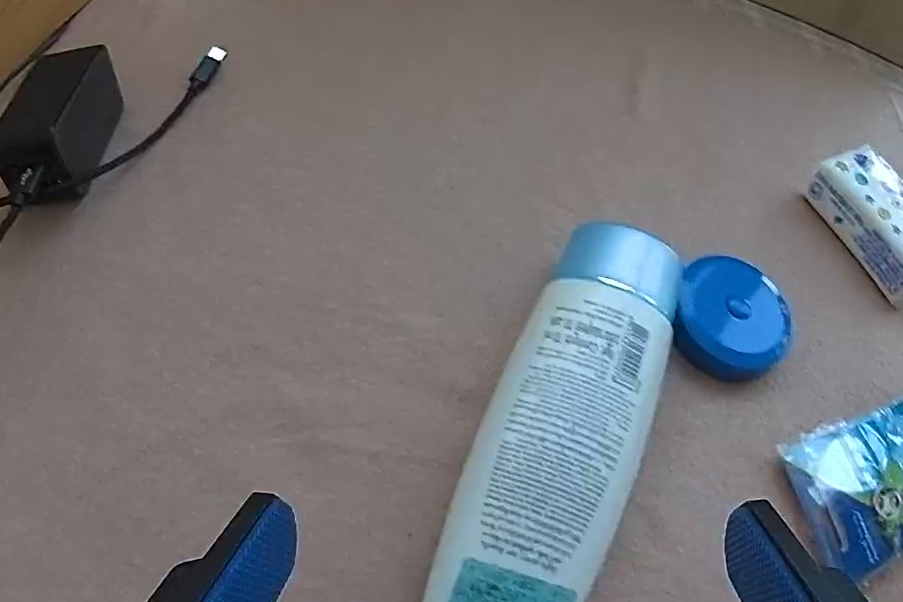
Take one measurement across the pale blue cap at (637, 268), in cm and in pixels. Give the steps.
True span ≈ 4.0 cm
Edge pixels: (568, 243), (678, 284)
Apparent span = √((678 − 568)² + (284 − 243)²) = 117 px
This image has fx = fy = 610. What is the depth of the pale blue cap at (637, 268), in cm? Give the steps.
Depth = focal length × true span ÷ apparent span = 610 × 4.0 ÷ 117 = 20.9 cm
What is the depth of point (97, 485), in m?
0.155
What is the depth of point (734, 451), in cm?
19.8
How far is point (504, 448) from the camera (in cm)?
16.1
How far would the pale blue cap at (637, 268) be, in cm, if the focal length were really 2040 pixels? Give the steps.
Depth = focal length × true span ÷ apparent span = 2040 × 4.0 ÷ 117 = 69.7 cm
